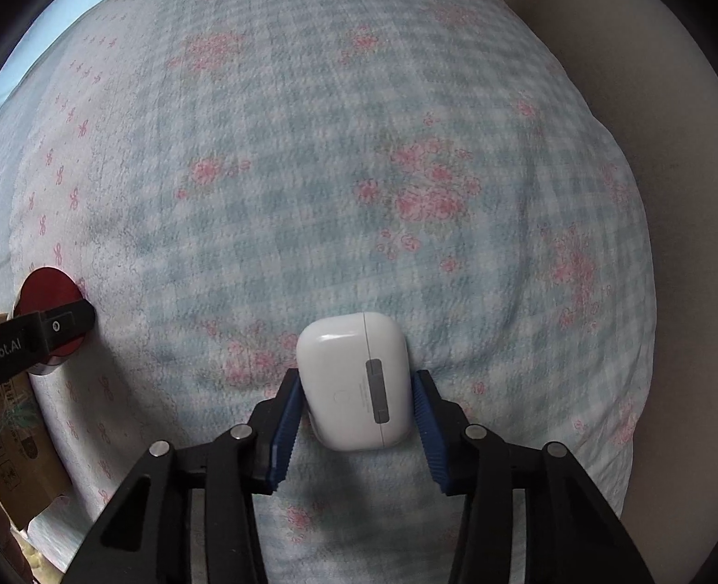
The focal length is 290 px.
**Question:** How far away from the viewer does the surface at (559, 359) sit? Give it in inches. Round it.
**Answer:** 5

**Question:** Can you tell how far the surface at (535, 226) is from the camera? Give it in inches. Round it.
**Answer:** 5

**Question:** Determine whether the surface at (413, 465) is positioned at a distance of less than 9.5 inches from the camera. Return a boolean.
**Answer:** True

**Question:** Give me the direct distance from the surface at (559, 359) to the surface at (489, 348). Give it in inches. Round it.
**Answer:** 2

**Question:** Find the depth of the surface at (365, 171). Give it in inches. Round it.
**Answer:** 4

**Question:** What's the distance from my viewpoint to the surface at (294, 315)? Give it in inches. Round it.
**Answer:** 5

